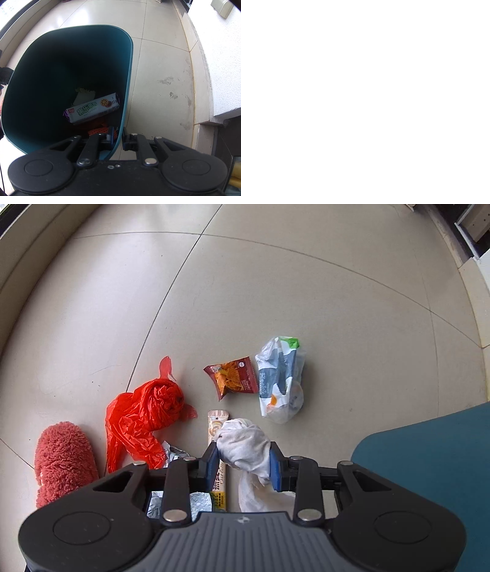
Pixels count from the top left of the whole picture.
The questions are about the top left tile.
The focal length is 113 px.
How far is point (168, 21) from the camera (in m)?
0.58
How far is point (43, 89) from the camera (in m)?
0.22
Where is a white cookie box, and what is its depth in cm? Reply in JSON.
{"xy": [92, 109], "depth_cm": 32.9}
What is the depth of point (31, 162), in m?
0.04
